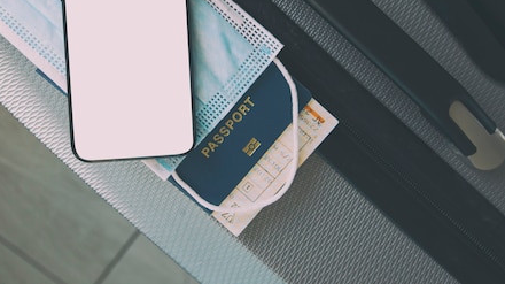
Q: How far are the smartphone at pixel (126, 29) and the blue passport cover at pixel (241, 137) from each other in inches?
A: 3.5 inches
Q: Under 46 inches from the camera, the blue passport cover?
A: yes
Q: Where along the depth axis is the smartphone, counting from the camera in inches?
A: 21.1 inches
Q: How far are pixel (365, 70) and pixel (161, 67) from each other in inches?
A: 4.6 inches
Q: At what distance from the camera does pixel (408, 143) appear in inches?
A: 21.7 inches
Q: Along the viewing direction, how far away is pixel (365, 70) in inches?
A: 21.7 inches
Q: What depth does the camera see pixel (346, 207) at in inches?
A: 21.8 inches
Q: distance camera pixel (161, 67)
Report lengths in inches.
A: 21.1 inches
